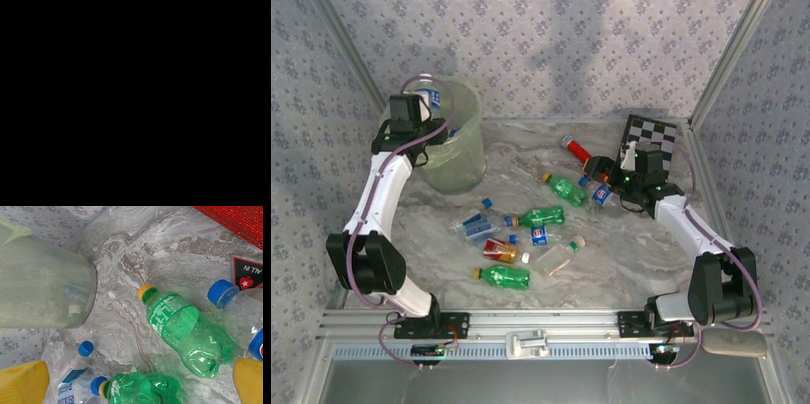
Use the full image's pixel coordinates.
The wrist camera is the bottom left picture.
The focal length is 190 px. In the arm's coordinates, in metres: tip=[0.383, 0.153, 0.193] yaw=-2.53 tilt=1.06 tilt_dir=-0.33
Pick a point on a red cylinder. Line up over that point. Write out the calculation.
Red cylinder: pixel (239, 215)
Spot straight below the gripper: (255, 364)
Offset right in the picture ≈ 0.030 m, ignoring height (the point only appears left of the landing spot because of the viewpoint)
Offset up in the picture ≈ 0.157 m
Picture right, in the arm's axes = (cos(yaw), sin(yaw)) = (cos(-2.53), sin(-2.53)) = (-0.819, -0.574)
Picture up, in the arm's axes = (-sin(yaw), cos(yaw)) = (0.574, -0.819)
Move = offset right × picture right + offset up × picture up = 0.030 × (-0.819, -0.574) + 0.157 × (0.574, -0.819) = (0.066, -0.146) m
Target = tip + move = (0.383, 0.153) + (0.066, -0.146) = (0.449, 0.007) m
Length of the move = √(0.066² + (-0.146)²) = 0.160 m
Lined up already (within 0.02 m)? 0.160 ≥ 0.02, so no
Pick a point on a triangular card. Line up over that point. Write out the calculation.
Triangular card: pixel (251, 270)
Spot straight below the gripper: (255, 364)
Offset right in the picture ≈ 0.021 m, ignoring height (the point only appears left of the landing spot because of the viewpoint)
Offset up in the picture ≈ 0.104 m
Picture right, in the arm's axes = (cos(yaw), sin(yaw)) = (cos(-2.53), sin(-2.53)) = (-0.819, -0.574)
Picture up, in the arm's axes = (-sin(yaw), cos(yaw)) = (0.574, -0.819)
Move = offset right × picture right + offset up × picture up = 0.021 × (-0.819, -0.574) + 0.104 × (0.574, -0.819) = (0.042, -0.097) m
Target = tip + move = (0.383, 0.153) + (0.042, -0.097) = (0.425, 0.056) m
Length of the move = √(0.042² + (-0.097)²) = 0.106 m
Lined up already (within 0.02 m)? 0.106 ≥ 0.02, so no
